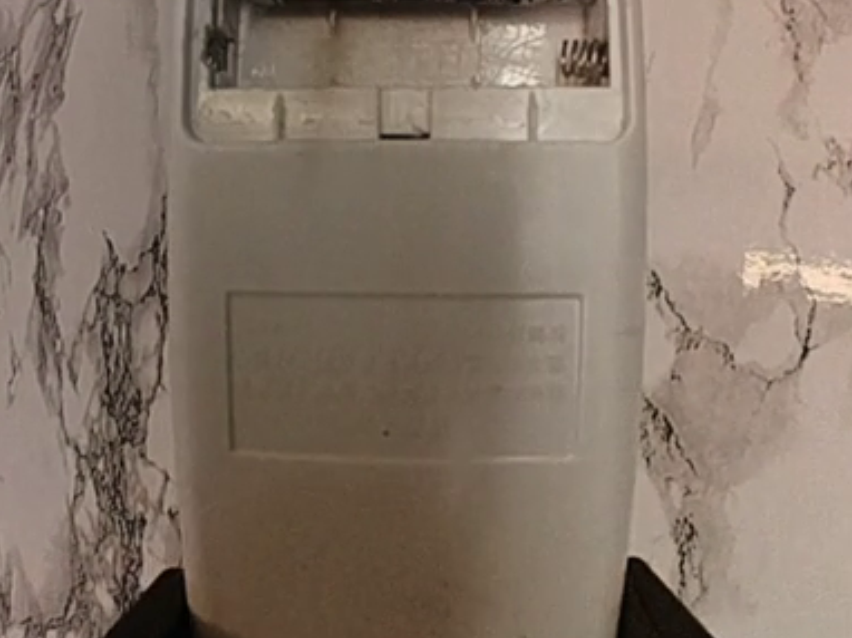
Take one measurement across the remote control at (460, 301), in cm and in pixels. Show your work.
Real span ≈ 5.2 cm
Endpoints: (170, 301), (643, 301)
Apparent span = 643 - 170 = 473 px
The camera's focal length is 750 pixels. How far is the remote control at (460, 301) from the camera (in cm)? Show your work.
Depth = focal length · real span / apparent span = 750 · 5.2 / 473 = 8.2 cm
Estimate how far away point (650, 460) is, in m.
0.196
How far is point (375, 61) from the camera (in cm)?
8.7
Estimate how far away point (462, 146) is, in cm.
7.9
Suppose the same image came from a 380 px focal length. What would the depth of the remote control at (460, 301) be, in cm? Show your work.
Depth = focal length · real span / apparent span = 380 · 5.2 / 473 = 4.2 cm
